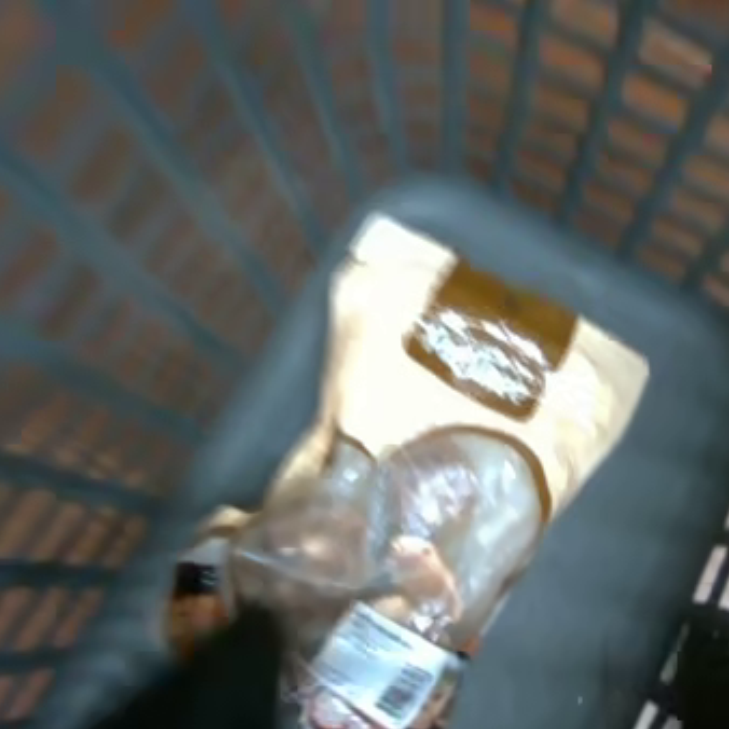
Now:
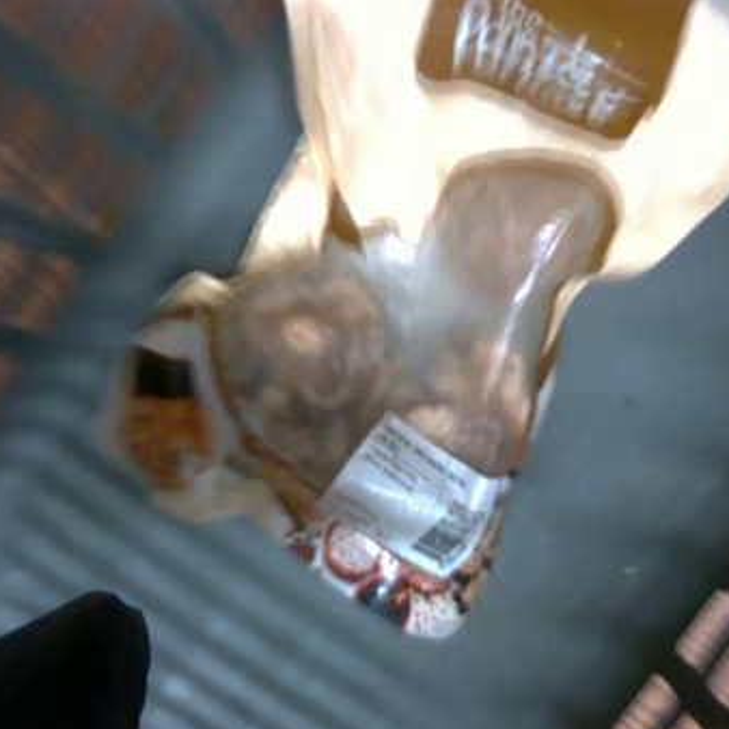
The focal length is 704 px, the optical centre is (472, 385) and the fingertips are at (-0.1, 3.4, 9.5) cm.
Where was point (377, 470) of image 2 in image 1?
[349, 644]
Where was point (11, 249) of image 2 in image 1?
[109, 510]
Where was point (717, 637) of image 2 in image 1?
out of view
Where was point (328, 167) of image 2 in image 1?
[335, 426]
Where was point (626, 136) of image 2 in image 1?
[531, 415]
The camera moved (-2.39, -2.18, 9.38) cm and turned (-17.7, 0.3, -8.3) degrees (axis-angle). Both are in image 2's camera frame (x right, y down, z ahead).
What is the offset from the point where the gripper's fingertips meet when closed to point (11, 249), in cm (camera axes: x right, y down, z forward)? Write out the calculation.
Match in image 1: (109, 510)
Lens distortion: small
With the camera's turn undone = (109, 510) rotated by (17.7, -0.3, 8.3) degrees = (104, 237)
Parallax in x = 104 - 11 = 93 px
Pixels from centre = 104 - 472 = -368 px
Depth = (focal length · move right - pixels from centre · move ahead) / parallax = (704 · (-2.39) - (-368) · 9.38) / 93 = (-1682.56 - (-3451.84)) / 93 = 1769.28 / 93 = 19.0 cm
Right of the camera ≈ -12.6 cm
Down from the camera ≈ -3.7 cm
From the fingertips = (right, down, depth) - fingertips = (-12.6, -3.7, 19.0) - (-0.1, 3.4, 9.5) = (-12.5, -7.1, 9.5) cm
Between the fingers? no
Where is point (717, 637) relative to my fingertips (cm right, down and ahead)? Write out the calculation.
Match in image 1: out of view, so can't triangulate
Estimated depth ≈ 22.2 cm
Right of the camera = (x - centre x) · depth / focal length = (717 - 472) · 22.2 / 704 = 7.7 cm
Down from the camera = (y - centre y) · depth / focal length = (637 - 385) · 22.2 / 704 = 7.9 cm
From the fingertips = (right, down, depth) - fingertips = (7.7, 7.9, 22.2) - (-0.1, 3.4, 9.5) = (7.8, 4.5, 12.7) cm
Between the fingers? no
